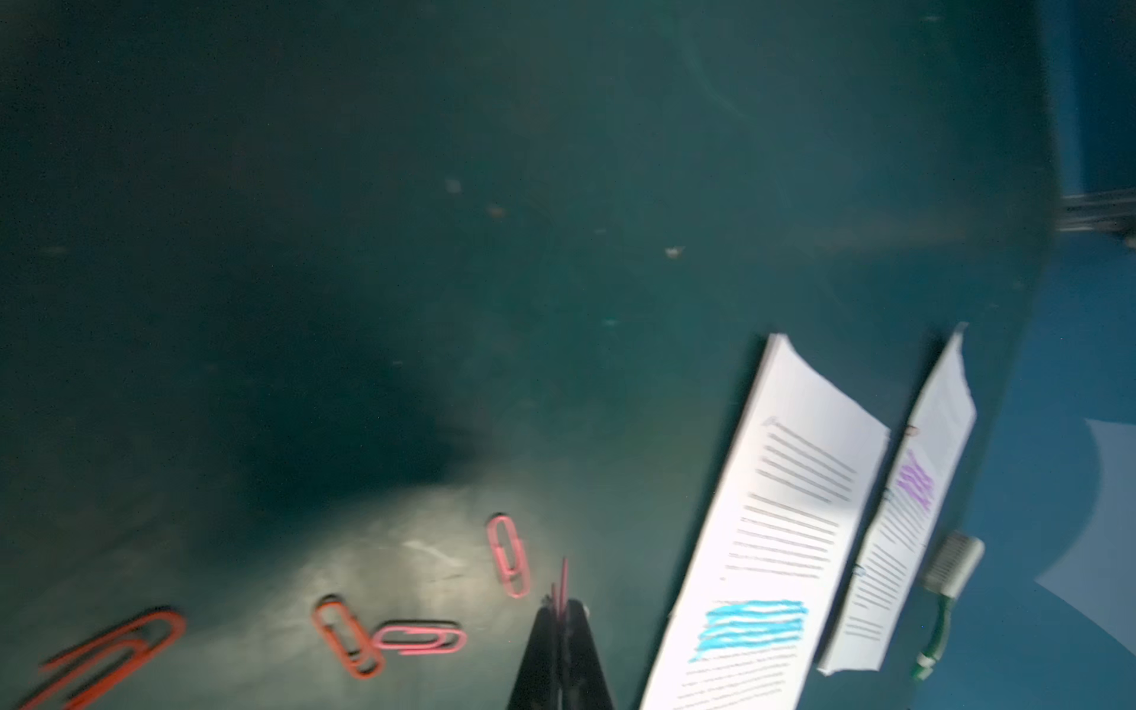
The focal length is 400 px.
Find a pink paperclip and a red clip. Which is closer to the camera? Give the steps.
Pink paperclip: at (444, 644), depth ≈ 12.5 cm
Red clip: at (108, 644), depth ≈ 8.1 cm
Depths: 8.1 < 12.5
Answer: red clip
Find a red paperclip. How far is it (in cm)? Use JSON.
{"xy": [518, 570], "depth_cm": 13.6}
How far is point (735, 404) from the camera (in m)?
0.188
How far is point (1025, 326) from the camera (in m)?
0.532
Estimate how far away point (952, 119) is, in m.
0.261
